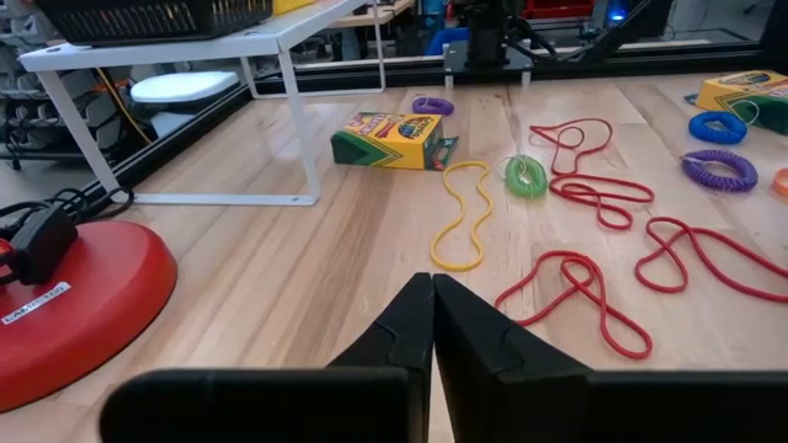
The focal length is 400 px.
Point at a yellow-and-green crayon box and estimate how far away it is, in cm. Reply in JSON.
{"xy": [389, 140], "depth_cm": 37.5}
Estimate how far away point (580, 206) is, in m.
0.306
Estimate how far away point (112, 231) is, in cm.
29.0
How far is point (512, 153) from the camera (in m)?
0.390
